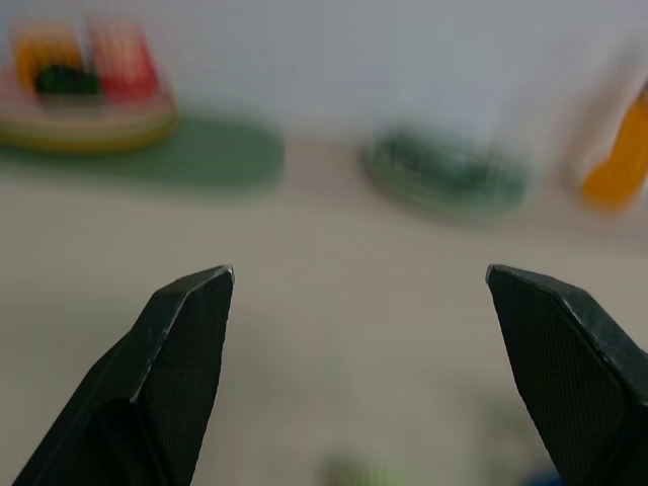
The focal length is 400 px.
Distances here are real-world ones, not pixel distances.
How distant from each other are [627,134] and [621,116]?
0.096 ft

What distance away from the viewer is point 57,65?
0.434m

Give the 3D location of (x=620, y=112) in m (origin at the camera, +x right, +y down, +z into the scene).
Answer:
(0.391, -0.174, 0.527)

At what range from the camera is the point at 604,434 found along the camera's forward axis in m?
0.062

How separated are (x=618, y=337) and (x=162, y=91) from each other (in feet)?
1.765

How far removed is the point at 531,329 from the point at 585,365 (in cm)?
1.7

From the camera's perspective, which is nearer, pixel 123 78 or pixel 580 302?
pixel 580 302

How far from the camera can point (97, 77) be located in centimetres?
43.8

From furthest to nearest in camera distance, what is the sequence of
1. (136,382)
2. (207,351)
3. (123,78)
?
1. (123,78)
2. (207,351)
3. (136,382)

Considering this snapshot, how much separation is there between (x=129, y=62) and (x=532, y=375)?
512mm

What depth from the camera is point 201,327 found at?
0.080 metres

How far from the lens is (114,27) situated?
47.8cm

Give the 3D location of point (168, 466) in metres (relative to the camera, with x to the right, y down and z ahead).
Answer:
(-0.025, 0.036, 0.063)

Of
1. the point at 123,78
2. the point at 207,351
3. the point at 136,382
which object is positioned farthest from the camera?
the point at 123,78

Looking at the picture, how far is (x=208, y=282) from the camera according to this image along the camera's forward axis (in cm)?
8.7

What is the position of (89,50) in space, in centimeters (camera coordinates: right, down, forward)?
(-29.4, -24.0, 48.9)

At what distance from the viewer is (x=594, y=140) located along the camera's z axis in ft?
1.850

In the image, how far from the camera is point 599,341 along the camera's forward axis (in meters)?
0.064

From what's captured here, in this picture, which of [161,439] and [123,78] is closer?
[161,439]

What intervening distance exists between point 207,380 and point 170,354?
17 millimetres

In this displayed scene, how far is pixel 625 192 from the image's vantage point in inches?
21.32
